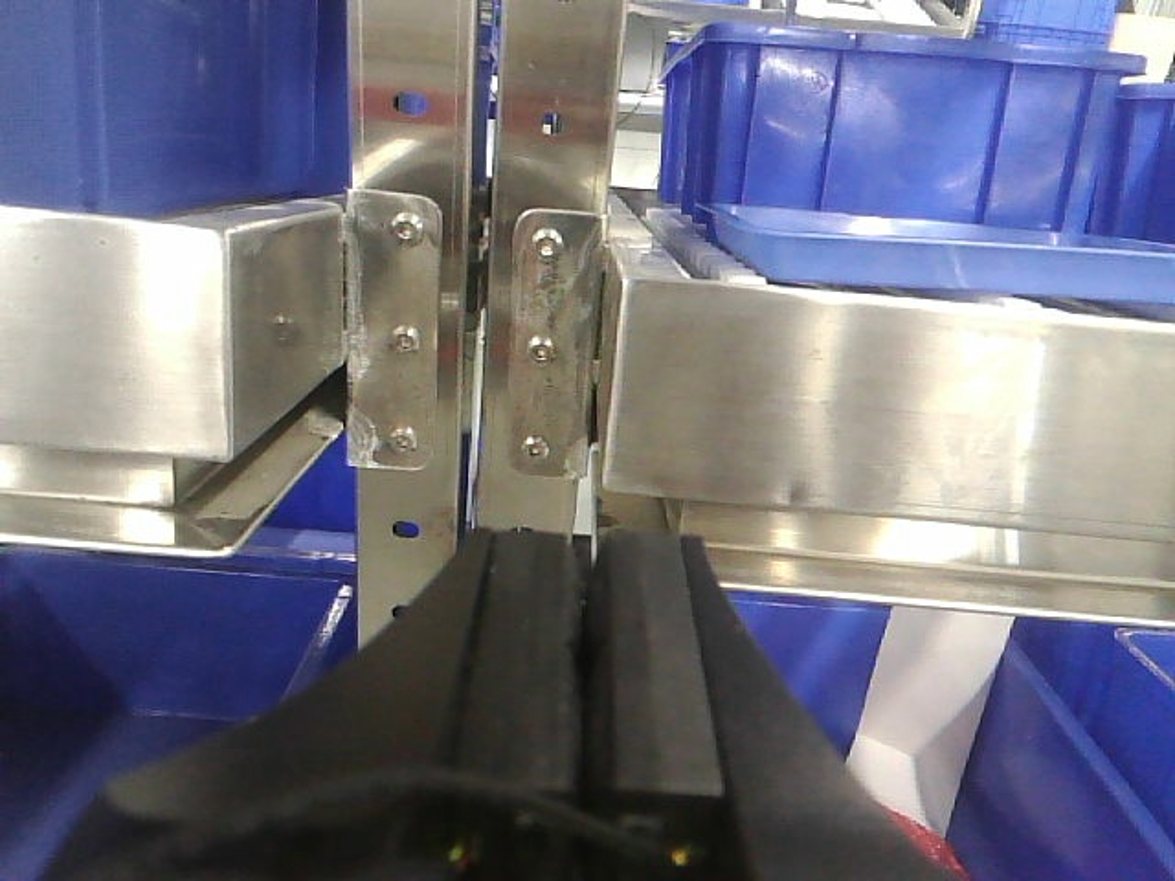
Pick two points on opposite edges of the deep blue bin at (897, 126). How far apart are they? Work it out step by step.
Actual size ≈ 33.4 cm
Endpoints: (689, 120), (1109, 134)
Apparent size = √((1109 − 689)² + (134 − 120)²) = 420 px
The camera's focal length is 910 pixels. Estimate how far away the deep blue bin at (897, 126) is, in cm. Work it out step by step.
Distance from the camera = focal length × actual size ÷ apparent size = 910 × 33.4 ÷ 420 = 72.4 cm
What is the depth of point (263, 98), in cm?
49.4
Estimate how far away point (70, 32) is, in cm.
30.7
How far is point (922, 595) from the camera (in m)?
0.313
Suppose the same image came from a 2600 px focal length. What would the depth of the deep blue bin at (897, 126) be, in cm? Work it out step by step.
Distance from the camera = focal length × actual size ÷ apparent size = 2600 × 33.4 ÷ 420 = 206.8 cm
